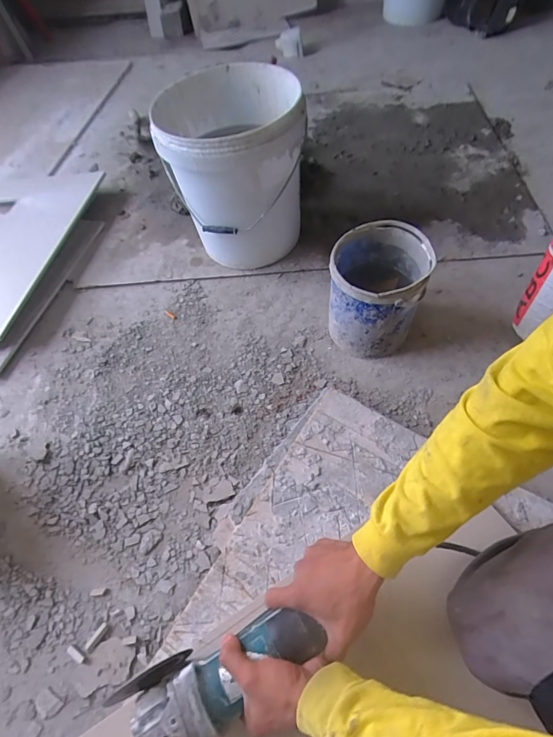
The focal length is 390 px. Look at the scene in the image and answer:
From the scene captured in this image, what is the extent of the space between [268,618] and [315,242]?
2.543 feet

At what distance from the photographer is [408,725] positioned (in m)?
0.311

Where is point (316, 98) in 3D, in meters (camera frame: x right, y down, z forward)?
(0.128, -0.856, 1.220)

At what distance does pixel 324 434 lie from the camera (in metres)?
0.638

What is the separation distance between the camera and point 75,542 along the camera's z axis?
2.090 ft

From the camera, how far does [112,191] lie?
1.113 m

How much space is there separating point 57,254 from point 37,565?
2.474ft

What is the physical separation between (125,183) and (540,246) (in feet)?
3.574

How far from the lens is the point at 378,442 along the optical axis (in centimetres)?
62.7

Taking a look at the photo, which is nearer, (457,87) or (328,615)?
(328,615)

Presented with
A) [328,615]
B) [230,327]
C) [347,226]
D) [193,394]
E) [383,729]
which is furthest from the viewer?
[347,226]

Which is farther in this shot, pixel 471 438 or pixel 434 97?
pixel 434 97

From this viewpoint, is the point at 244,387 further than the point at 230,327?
No

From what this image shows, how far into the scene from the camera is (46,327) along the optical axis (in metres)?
0.883

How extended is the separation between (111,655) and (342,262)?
2.405 feet

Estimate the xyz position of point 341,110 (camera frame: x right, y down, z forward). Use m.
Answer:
(0.201, -0.795, 1.186)

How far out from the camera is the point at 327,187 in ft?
3.329

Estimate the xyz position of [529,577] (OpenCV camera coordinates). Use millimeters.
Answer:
(258, 213, 394)

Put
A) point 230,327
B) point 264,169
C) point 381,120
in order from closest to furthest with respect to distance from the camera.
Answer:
point 264,169
point 230,327
point 381,120

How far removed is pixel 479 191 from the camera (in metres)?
0.955

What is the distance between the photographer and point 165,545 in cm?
62.4

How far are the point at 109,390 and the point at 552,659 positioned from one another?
0.765 m

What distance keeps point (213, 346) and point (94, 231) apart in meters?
0.520
